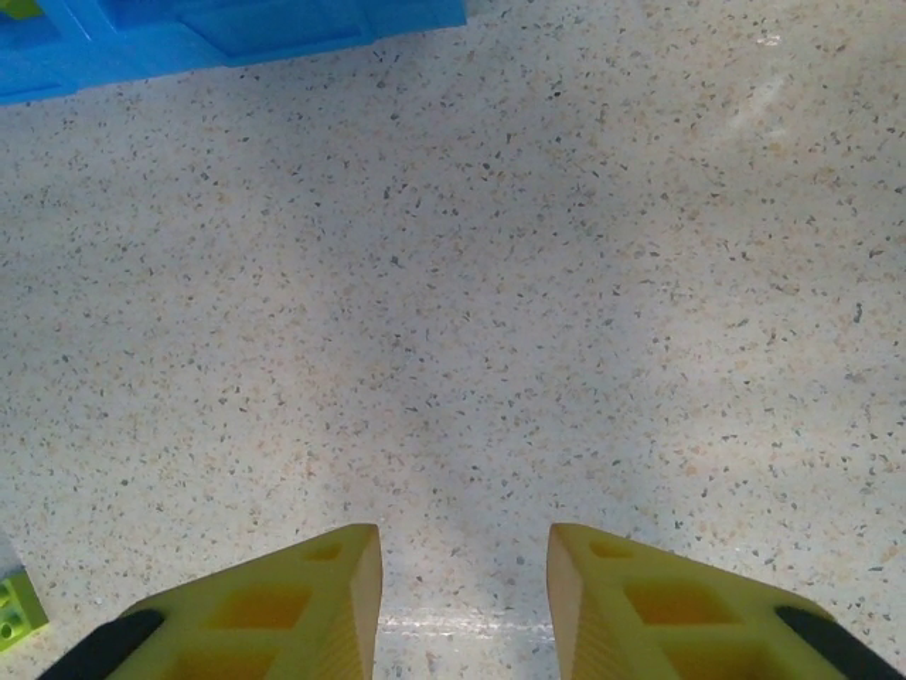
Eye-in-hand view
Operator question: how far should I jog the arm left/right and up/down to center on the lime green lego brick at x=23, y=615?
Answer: Left by 8.8 in, down by 6.9 in.
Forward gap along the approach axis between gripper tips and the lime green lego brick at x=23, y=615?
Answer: 4.8 in.
